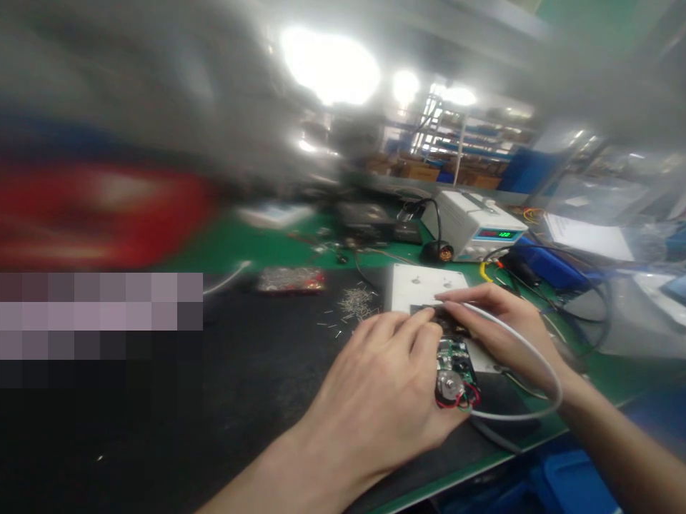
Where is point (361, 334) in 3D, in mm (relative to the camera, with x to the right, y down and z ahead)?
(17, 95, 209)

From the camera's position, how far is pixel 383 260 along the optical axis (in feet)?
1.56

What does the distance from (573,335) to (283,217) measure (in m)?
0.67

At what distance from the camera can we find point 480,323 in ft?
0.66

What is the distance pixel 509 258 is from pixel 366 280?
0.38m

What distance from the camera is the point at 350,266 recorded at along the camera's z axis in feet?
1.48

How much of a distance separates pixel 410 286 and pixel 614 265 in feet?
1.82

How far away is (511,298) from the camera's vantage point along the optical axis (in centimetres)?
19.4

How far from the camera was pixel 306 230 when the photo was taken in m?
0.55

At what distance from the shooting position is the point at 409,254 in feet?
1.66

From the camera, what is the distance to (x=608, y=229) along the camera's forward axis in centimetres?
47.0

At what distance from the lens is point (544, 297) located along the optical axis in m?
0.39

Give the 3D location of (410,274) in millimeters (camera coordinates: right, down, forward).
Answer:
(104, 37, 333)

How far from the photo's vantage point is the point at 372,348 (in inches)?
7.33

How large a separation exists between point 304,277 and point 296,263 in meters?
0.06

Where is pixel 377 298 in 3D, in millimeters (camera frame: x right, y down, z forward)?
(60, 94, 384)

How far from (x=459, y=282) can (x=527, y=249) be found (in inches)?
13.31
